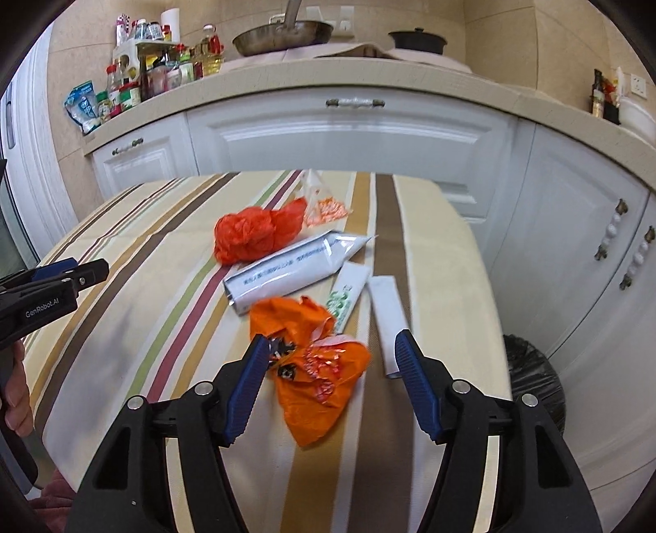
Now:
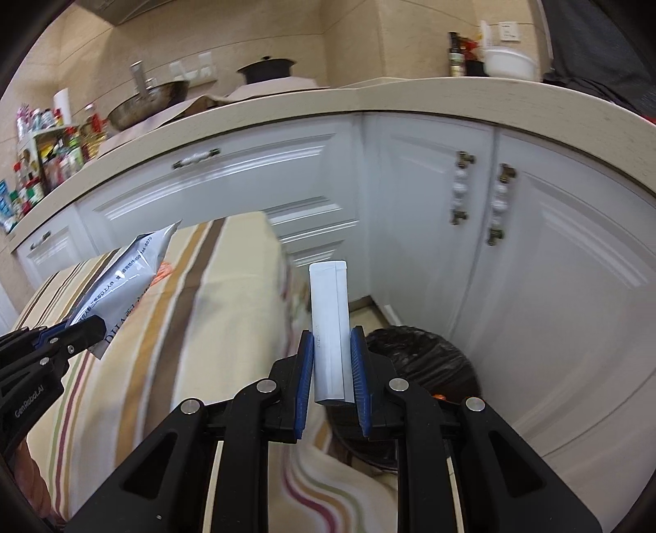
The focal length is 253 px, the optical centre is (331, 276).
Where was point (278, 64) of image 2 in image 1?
[432, 39]
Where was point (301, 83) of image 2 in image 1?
[459, 66]
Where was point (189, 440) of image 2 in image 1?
on the gripper
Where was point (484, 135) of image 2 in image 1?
[641, 194]
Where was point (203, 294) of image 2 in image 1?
[413, 256]
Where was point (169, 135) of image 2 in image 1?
[328, 70]
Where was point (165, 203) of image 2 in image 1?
[302, 139]
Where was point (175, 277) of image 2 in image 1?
[356, 223]
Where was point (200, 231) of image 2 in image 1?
[365, 181]
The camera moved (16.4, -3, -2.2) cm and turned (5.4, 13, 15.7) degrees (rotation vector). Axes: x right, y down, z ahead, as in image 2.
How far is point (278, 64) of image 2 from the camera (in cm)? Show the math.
Match in image 1: (432, 39)
Lens distortion: too large to triangulate
Estimated depth ≈ 58.4 cm
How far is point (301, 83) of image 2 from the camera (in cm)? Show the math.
Match in image 1: (459, 66)
Lens distortion: too large to triangulate
Estimated depth ≈ 58.7 cm
